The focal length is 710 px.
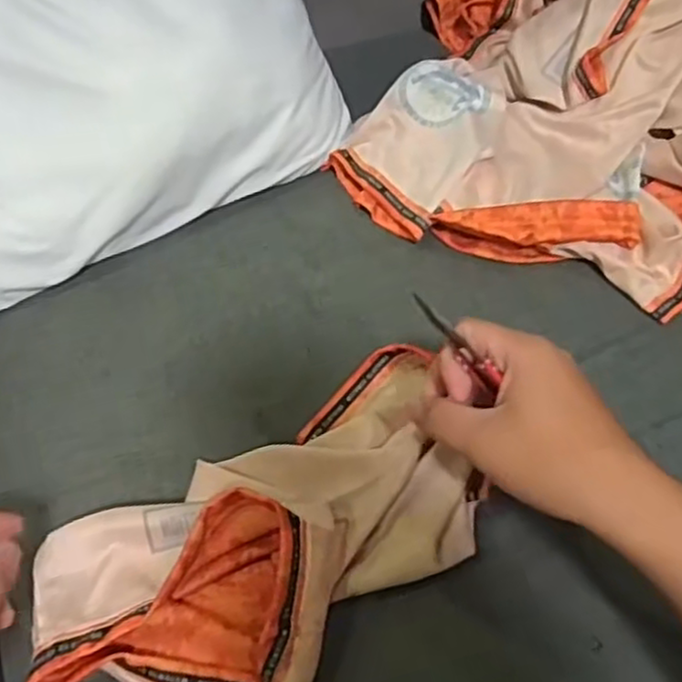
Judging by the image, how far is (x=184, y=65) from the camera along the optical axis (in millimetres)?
538

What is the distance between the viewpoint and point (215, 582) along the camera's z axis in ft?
1.390

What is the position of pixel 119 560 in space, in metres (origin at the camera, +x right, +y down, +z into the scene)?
(-0.129, 0.128, 0.430)

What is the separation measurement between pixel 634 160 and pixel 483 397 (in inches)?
12.84

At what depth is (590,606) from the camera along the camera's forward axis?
417 mm

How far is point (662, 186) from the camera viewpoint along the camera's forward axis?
23.23 inches

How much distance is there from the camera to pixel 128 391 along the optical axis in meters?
0.525

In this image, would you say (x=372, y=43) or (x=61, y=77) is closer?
(x=61, y=77)

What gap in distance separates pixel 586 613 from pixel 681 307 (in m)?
0.247

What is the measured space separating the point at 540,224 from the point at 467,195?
2.52 inches

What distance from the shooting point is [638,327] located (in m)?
0.529

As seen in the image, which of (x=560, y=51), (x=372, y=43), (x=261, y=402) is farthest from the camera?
(x=372, y=43)

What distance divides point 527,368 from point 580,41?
1.324 feet

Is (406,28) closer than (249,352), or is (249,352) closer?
(249,352)

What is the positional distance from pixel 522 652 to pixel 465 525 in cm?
7.5

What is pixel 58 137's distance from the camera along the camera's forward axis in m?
0.525

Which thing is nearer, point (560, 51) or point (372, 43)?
point (560, 51)

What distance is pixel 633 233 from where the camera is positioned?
21.74 inches

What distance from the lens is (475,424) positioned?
35.5cm

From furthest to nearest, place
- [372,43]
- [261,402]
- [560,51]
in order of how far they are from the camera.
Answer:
[372,43] > [560,51] > [261,402]

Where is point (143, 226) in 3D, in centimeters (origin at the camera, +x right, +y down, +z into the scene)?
(-15.9, -9.5, 58.4)

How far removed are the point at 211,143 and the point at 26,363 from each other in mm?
220

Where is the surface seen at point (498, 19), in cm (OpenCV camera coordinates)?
(16.4, -33.1, 71.3)
